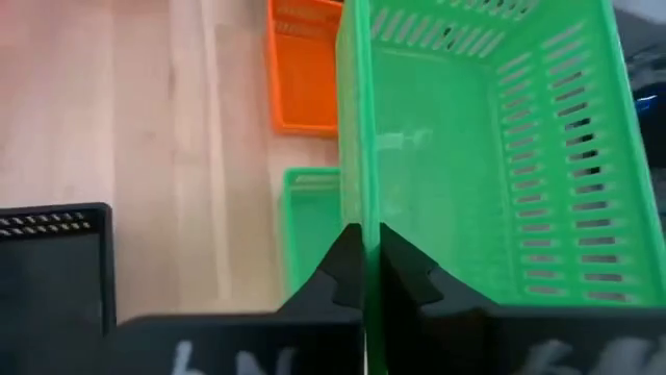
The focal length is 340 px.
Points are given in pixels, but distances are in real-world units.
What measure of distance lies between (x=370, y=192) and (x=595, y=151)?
0.14 meters

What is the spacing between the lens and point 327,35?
39.7 centimetres

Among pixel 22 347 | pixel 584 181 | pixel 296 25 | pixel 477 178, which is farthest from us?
pixel 296 25

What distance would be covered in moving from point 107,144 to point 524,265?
327 mm

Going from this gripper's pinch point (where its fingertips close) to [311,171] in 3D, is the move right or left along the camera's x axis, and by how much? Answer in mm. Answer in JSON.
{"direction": "left", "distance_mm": 31}

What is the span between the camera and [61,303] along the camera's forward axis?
25.0 cm

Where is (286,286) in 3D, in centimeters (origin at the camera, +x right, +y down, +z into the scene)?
(-4.5, 9.7, 32.6)

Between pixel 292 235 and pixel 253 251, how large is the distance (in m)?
0.04

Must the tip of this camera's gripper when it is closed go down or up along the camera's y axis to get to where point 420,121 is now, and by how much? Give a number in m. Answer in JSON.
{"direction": "up", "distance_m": 0.056}

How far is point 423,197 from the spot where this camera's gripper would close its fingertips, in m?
0.08

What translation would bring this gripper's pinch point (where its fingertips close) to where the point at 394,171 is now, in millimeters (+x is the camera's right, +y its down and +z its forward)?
(23, -27, 69)

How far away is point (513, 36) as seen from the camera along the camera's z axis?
19.6cm

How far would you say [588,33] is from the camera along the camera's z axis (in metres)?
0.16

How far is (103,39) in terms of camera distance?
0.30m

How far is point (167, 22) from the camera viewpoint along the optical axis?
0.33 metres

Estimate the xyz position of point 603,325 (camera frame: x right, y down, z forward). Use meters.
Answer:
(0.028, 0.014, 0.034)

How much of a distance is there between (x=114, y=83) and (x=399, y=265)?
0.32m

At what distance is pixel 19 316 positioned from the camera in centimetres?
23.7

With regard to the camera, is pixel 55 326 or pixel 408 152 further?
pixel 55 326

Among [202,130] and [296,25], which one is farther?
[296,25]

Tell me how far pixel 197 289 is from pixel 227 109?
17.4cm

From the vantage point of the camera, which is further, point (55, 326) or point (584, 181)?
point (55, 326)

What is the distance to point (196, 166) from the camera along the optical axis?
1.026 feet

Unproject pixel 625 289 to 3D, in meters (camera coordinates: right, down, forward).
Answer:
(0.129, 0.045, 0.145)

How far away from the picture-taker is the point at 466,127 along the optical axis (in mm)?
198

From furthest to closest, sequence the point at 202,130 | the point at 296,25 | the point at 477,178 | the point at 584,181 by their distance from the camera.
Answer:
the point at 296,25 > the point at 202,130 > the point at 477,178 > the point at 584,181

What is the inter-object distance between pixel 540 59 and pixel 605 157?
0.07 metres
